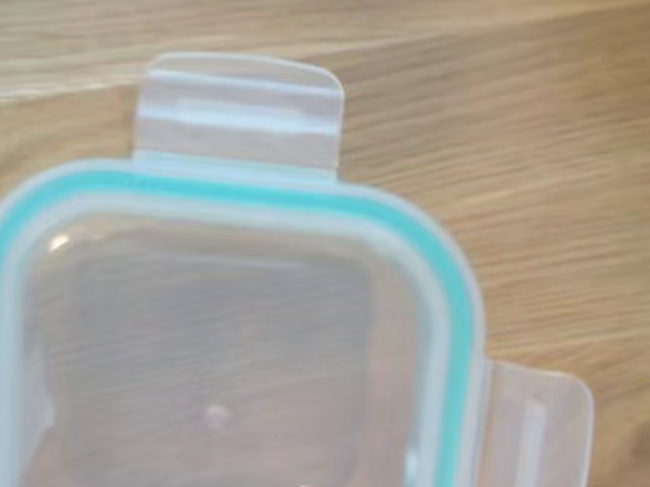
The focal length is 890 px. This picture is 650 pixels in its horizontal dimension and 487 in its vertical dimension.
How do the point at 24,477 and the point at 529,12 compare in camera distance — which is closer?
the point at 529,12

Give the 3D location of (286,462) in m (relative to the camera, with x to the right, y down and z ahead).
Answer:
(-0.012, 0.071, 0.294)

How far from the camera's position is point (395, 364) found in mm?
289

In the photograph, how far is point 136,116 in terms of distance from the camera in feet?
0.895

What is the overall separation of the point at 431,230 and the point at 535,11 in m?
0.073

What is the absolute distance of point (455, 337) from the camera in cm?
28.7

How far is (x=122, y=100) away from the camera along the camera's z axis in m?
0.271

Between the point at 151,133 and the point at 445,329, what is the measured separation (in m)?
0.111

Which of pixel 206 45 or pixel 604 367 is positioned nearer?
pixel 206 45

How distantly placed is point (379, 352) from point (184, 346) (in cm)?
6.2

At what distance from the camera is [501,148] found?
0.278m

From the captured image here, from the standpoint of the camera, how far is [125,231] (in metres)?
0.275

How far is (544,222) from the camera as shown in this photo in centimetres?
28.3

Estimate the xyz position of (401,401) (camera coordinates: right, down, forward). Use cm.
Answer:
(2.5, 5.1, 29.1)

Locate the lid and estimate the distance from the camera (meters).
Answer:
(221, 359), 0.285 meters

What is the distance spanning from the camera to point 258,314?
0.283 meters

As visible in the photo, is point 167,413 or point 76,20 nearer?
point 76,20

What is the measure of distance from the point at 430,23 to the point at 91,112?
0.350ft
